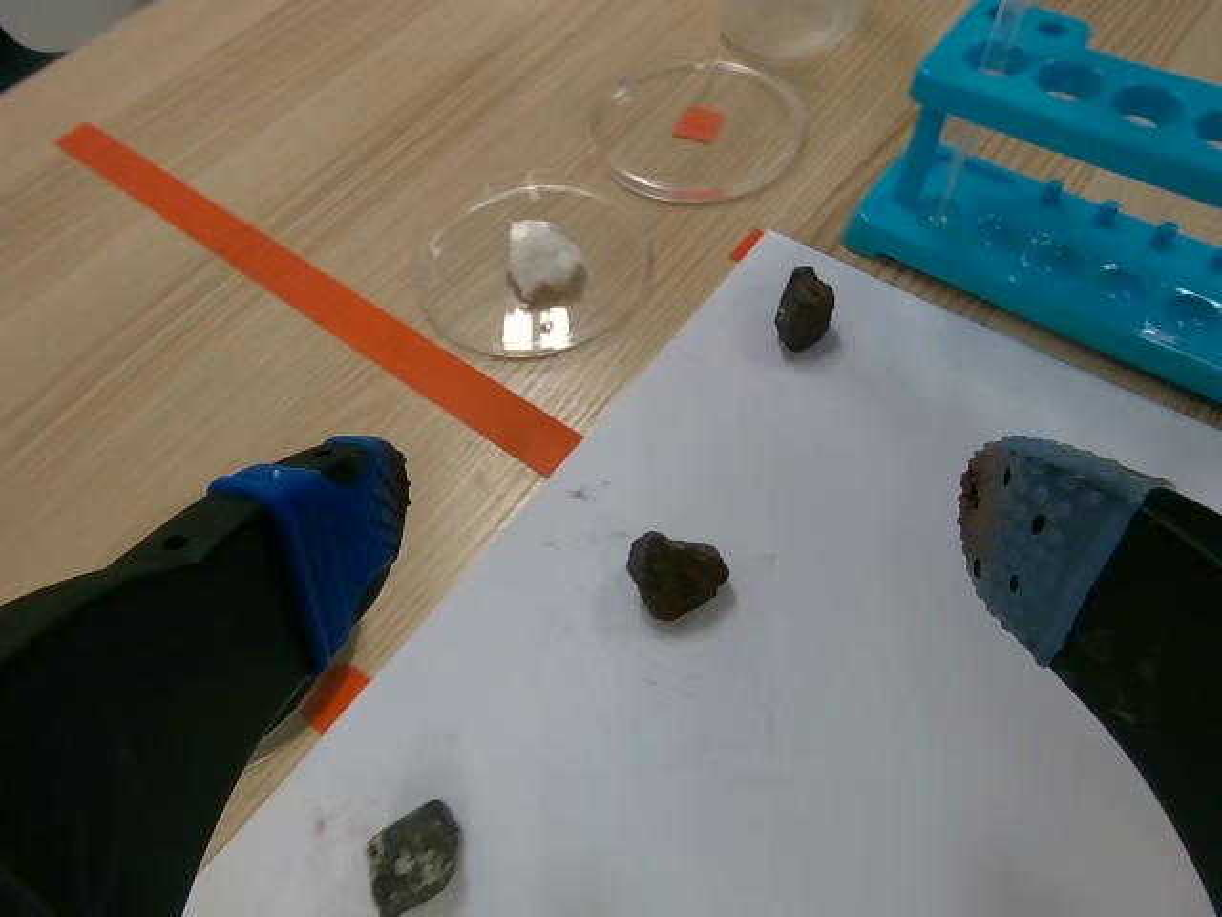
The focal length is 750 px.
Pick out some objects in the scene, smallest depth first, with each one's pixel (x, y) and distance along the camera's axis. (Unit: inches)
- dark brown rock: [411, 860], 6.9 in
- white paper sheet: [846, 730], 7.9 in
- dark brown rock: [673, 579], 8.2 in
- dark brown rock: [806, 304], 9.8 in
- blue test tube rack: [1135, 291], 9.9 in
- white rock: [543, 262], 11.0 in
- clear petri dish: [470, 295], 11.4 in
- clear petri dish: [634, 127], 13.1 in

